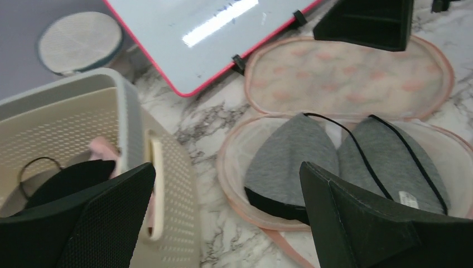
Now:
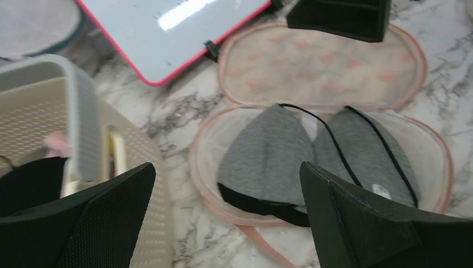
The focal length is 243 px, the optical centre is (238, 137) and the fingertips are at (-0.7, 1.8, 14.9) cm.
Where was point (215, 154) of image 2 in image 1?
[242, 161]
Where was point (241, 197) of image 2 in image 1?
[267, 202]
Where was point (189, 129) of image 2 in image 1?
[217, 137]
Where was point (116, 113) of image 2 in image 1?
[154, 120]
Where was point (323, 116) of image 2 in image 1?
[347, 125]
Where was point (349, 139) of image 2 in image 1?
[374, 147]
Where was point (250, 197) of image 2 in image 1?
[276, 202]
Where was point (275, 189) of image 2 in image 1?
[301, 194]
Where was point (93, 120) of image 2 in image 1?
[138, 124]
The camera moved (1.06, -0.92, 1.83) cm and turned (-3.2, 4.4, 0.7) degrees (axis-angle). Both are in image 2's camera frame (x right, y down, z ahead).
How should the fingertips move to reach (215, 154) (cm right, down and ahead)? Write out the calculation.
Same point in image 1: (242, 161)
Lens distortion: small
With the camera's turn undone = (242, 161) rotated by (3.2, -4.4, -0.7) degrees = (224, 147)
Disparity in x = 224 − 215 = 9 px, too small to triangulate
Depth by eye ≈ 35.3 cm
Right of the camera = (x − centre x) × depth / focal length = (215 − 238) × 35.3 / 243 = -3.3 cm
Down from the camera = (y − centre y) × depth / focal length = (154 − 137) × 35.3 / 243 = 2.5 cm
From the fingertips = (right, down, depth) − fingertips = (-3.3, 2.5, 35.3) − (-0.7, 1.8, 14.9) = (-2.6, 0.7, 20.4) cm
Between the fingers? no
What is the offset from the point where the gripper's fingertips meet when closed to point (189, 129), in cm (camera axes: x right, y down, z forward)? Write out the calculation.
Same point in image 1: (217, 137)
Lens distortion: small
With the camera's turn undone = (217, 137) rotated by (3.2, -4.4, -0.7) degrees = (198, 124)
Disparity in x = 198 − 189 = 9 px, too small to triangulate
Depth by eye ≈ 40.0 cm
Right of the camera = (x − centre x) × depth / focal length = (189 − 238) × 40.0 / 243 = -8.1 cm
Down from the camera = (y − centre y) × depth / focal length = (129 − 137) × 40.0 / 243 = -1.3 cm
From the fingertips = (right, down, depth) − fingertips = (-8.1, -1.3, 40.0) − (-0.7, 1.8, 14.9) = (-7.4, -3.1, 25.1) cm
Between the fingers? no
